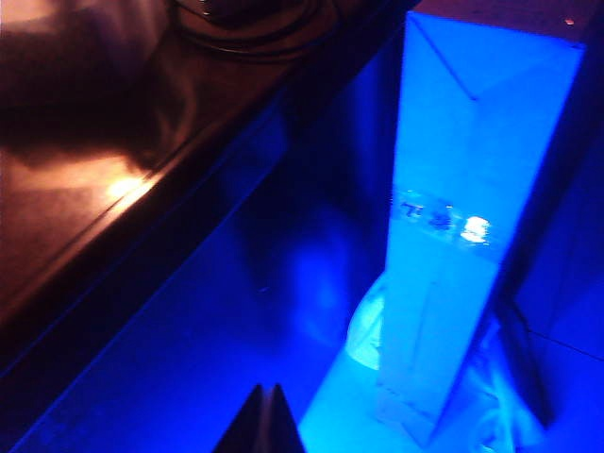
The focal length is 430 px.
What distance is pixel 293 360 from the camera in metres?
0.747

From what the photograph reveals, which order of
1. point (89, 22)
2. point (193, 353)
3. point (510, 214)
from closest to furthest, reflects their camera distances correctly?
point (89, 22), point (510, 214), point (193, 353)

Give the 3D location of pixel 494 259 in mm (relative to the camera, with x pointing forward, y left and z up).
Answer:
(402, -175, -32)

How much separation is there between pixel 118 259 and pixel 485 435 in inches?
32.95

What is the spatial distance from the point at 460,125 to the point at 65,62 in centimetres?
29.0

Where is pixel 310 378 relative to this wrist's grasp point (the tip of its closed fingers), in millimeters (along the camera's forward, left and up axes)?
(773, -16, -273)

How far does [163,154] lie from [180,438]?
1.283 feet

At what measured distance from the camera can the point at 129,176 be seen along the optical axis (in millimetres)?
260

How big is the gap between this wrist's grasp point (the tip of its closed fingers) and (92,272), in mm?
168

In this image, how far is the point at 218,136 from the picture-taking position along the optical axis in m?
0.284

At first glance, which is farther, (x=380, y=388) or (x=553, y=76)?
(x=380, y=388)

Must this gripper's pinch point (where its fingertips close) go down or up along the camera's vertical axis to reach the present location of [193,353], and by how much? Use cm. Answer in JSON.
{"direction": "down", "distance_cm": 10.6}

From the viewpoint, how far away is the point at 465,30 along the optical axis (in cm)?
28.6

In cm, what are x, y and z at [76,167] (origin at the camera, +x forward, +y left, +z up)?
(27.3, 14.6, 3.6)

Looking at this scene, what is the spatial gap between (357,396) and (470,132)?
0.717 metres

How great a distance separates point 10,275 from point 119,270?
5.1cm

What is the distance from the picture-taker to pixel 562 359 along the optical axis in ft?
3.096

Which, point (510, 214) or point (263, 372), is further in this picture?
point (263, 372)

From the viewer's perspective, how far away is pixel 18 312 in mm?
206

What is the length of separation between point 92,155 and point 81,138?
26mm

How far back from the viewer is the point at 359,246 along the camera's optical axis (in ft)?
2.749

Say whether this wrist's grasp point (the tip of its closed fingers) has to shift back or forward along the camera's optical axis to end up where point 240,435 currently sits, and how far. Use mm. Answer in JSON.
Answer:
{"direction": "back", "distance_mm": 18}

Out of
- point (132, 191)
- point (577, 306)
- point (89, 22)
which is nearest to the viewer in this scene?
point (132, 191)

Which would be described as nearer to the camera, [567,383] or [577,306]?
[567,383]

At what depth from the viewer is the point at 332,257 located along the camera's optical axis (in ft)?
2.425

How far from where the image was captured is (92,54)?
0.298m

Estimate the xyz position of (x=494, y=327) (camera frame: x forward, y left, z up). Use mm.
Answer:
(866, -375, -207)
